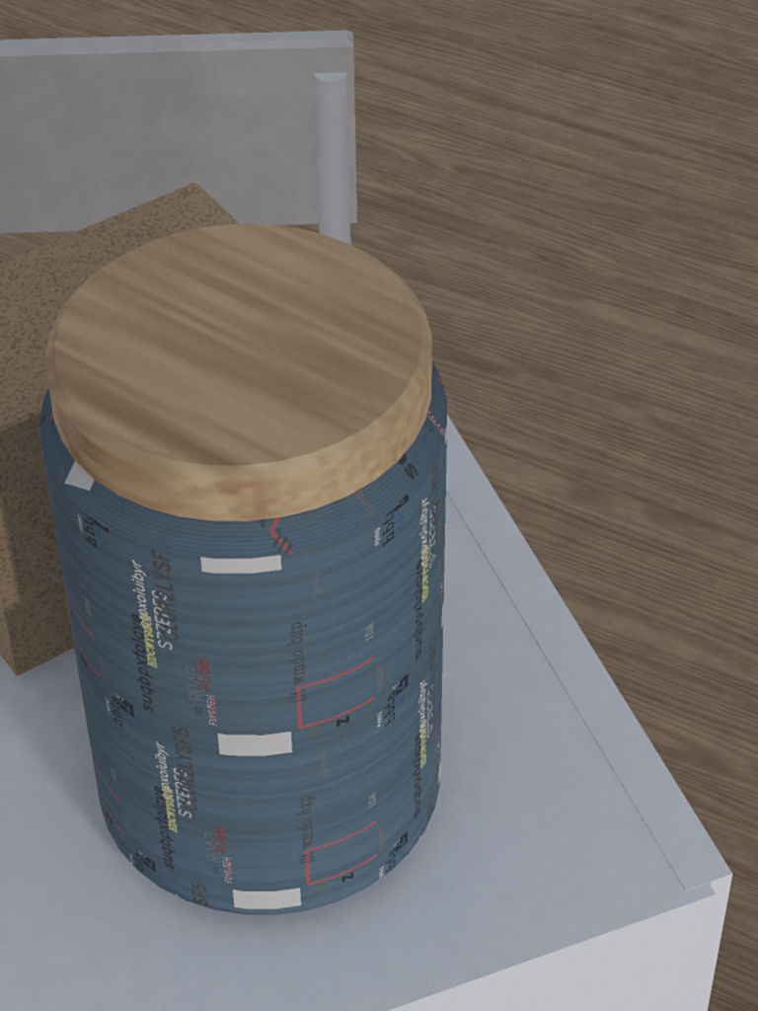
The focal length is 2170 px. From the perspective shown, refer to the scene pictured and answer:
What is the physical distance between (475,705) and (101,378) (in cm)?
17.1

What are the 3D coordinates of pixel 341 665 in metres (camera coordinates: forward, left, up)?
(0.451, 0.008, -0.033)

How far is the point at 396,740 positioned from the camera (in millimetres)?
483

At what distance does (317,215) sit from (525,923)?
4.807ft

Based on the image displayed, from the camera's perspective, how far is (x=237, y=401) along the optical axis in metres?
0.422

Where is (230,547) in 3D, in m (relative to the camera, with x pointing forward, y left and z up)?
(0.420, 0.029, -0.008)

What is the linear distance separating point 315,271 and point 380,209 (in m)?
2.599

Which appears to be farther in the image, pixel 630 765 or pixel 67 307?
pixel 630 765

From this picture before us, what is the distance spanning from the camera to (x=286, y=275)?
1.474 ft

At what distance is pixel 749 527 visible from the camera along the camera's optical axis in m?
2.586

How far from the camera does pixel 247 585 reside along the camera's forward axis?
42.6 cm

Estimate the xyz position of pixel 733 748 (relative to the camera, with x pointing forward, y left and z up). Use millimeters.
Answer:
(2353, -384, -263)

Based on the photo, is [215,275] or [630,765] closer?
[215,275]

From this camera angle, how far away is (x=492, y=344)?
2.823m

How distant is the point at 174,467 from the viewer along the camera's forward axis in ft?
1.348

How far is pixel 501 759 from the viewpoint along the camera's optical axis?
1.790ft

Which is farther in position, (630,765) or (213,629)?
(630,765)

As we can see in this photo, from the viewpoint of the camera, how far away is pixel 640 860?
0.524 metres

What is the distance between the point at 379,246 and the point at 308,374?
2.560 m

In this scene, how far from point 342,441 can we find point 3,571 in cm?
15.3

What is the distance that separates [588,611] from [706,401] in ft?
1.293
